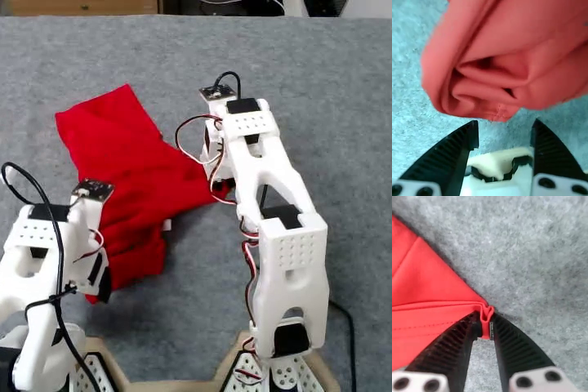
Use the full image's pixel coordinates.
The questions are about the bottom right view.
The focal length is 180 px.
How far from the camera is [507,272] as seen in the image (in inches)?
4.12

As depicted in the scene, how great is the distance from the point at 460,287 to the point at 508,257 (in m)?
0.03

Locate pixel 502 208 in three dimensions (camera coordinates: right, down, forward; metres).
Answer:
(0.006, -0.040, 0.087)

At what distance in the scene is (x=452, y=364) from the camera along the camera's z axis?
8.7 cm

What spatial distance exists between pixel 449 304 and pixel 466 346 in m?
0.03

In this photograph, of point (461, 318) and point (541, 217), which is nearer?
point (541, 217)

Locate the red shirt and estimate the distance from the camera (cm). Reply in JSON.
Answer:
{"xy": [417, 298], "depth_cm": 11.1}

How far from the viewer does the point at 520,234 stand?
93 millimetres

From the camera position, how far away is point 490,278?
107 millimetres

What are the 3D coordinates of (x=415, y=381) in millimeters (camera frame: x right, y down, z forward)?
(-29, 34, 74)

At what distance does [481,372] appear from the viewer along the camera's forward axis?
0.509 feet

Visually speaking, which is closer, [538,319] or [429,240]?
[429,240]

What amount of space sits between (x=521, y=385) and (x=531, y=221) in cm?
7.3

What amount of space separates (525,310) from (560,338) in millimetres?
35

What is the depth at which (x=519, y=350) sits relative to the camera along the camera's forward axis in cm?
9.4

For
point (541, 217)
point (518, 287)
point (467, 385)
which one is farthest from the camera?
point (467, 385)

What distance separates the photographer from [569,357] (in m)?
0.14

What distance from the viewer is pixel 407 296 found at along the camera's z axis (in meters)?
0.11
